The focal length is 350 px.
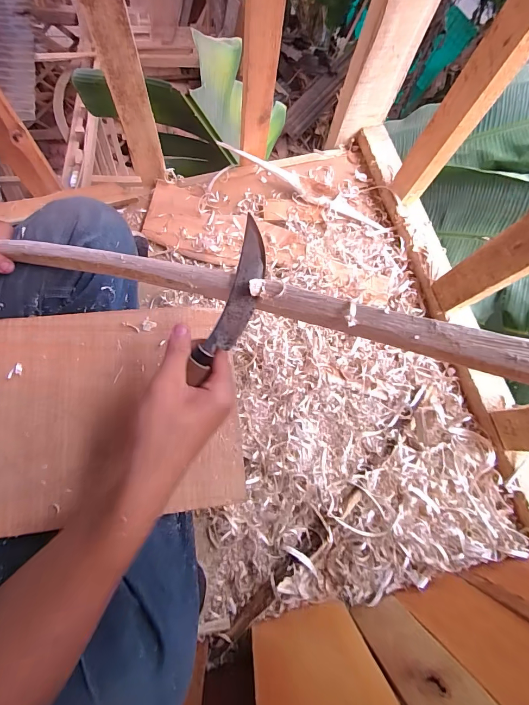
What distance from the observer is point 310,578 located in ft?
1.708

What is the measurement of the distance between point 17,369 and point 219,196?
46.3cm

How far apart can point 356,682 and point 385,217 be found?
2.005 ft

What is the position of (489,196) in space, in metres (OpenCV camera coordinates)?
(0.733, -0.534, 1.143)

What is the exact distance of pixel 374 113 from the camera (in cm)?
61.5

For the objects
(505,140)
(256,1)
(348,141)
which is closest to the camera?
(256,1)

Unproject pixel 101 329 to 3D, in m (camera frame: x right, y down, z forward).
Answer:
(-0.172, -0.031, 0.359)

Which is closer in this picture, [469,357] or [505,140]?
[469,357]

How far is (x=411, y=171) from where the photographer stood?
1.777ft

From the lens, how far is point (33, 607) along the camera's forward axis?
273mm

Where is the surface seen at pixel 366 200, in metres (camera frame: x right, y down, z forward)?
(0.196, -0.305, 0.654)

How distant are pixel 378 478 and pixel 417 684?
0.219 m

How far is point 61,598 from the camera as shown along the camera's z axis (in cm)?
26.9

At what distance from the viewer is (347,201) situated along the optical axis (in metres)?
0.642

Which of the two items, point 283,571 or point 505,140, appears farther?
point 505,140

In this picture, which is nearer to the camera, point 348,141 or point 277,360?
point 277,360

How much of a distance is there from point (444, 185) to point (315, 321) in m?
1.237

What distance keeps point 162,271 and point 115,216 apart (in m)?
0.171

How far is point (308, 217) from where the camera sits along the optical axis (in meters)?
0.622

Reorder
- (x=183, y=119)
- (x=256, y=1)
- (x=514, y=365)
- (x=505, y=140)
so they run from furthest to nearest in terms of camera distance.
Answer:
(x=505, y=140) > (x=183, y=119) > (x=256, y=1) > (x=514, y=365)

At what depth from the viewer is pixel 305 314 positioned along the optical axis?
0.266 m

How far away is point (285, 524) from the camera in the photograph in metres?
0.526

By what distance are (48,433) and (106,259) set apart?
179 millimetres
